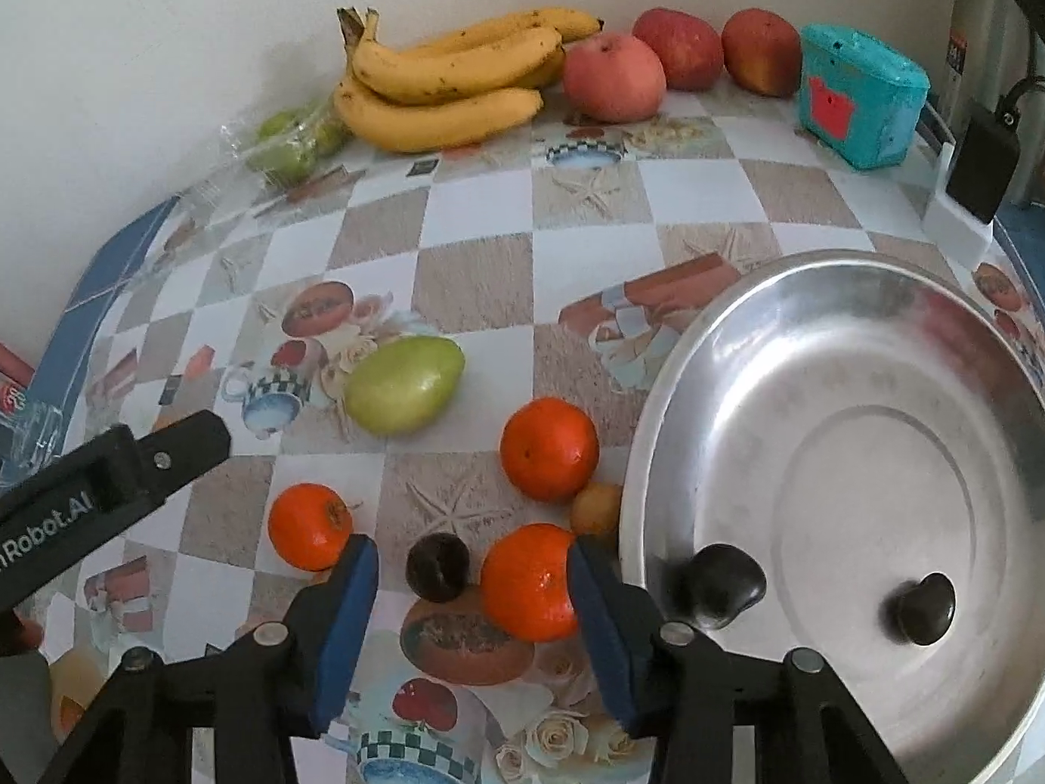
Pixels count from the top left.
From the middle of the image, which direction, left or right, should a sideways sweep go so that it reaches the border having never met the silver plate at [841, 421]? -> left
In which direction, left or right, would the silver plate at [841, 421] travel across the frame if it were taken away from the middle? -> right
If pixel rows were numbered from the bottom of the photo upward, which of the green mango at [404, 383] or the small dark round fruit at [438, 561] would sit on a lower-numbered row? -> the small dark round fruit
